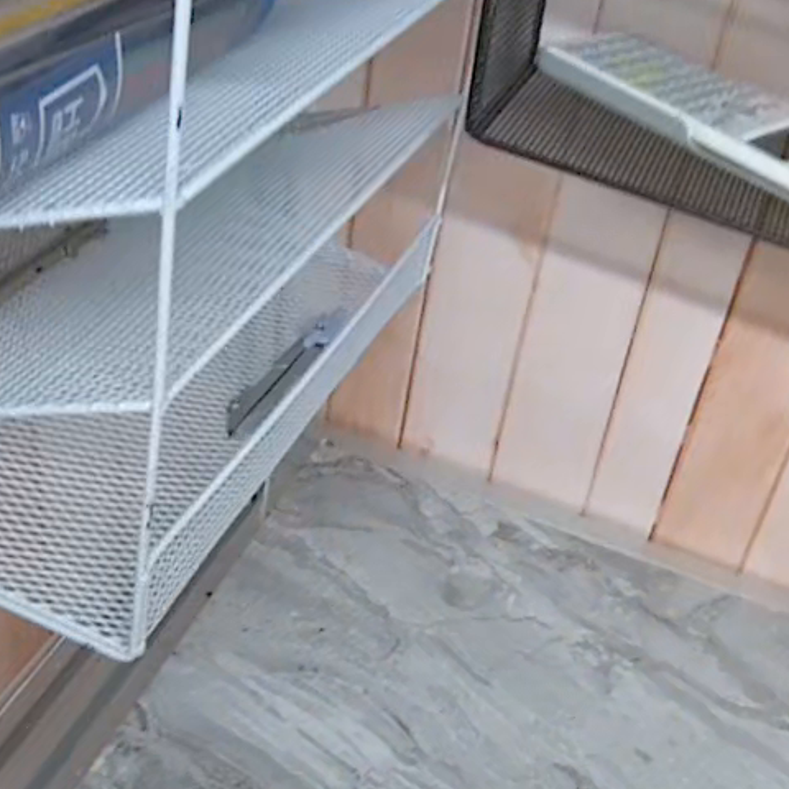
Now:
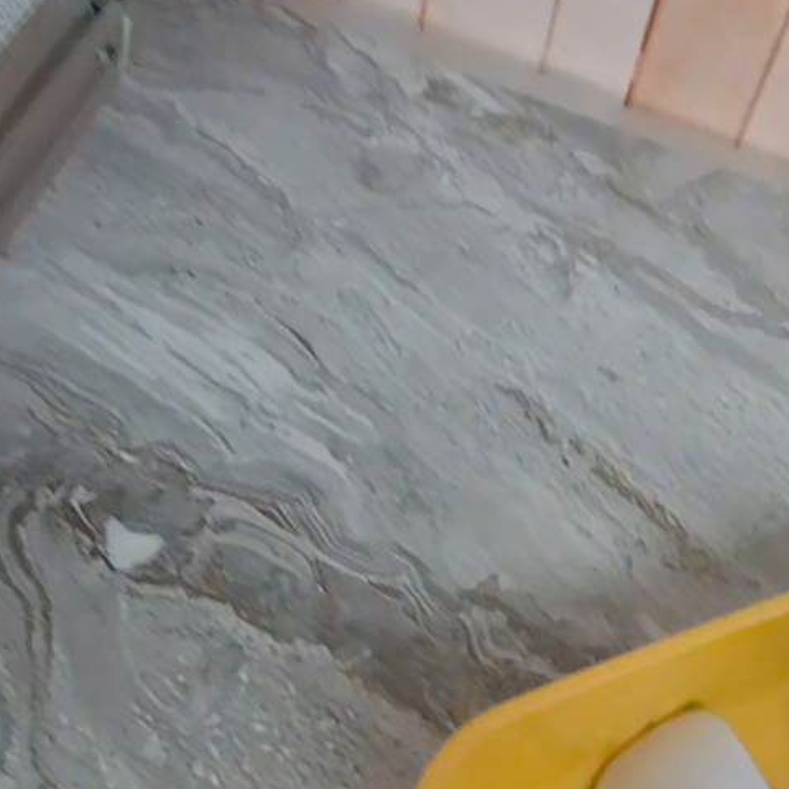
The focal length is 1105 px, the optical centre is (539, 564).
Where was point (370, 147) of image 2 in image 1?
[453, 573]
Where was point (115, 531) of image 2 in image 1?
out of view
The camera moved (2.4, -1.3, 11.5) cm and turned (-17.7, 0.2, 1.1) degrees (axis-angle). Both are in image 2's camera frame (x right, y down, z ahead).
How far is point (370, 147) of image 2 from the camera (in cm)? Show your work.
In image 1: (453, 573)
Lens distortion: small, but non-square pixels can throw off triangulation
Depth ≈ 51.6 cm
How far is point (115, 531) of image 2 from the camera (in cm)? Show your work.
In image 1: out of view, so can't triangulate
Depth ≈ 40.0 cm
